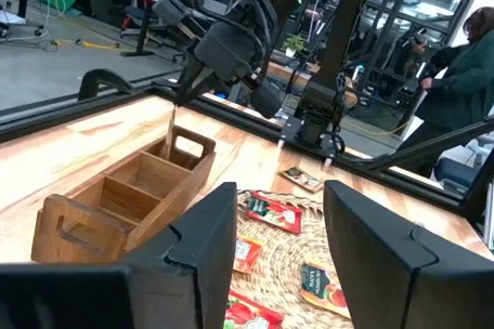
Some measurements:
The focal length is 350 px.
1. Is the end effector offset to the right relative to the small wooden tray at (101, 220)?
yes
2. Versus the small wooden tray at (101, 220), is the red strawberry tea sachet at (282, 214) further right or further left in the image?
right
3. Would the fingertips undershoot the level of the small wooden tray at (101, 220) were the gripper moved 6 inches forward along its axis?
no
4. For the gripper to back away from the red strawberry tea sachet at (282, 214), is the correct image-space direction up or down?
up
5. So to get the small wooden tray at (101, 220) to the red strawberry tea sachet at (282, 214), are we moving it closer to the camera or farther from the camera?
farther
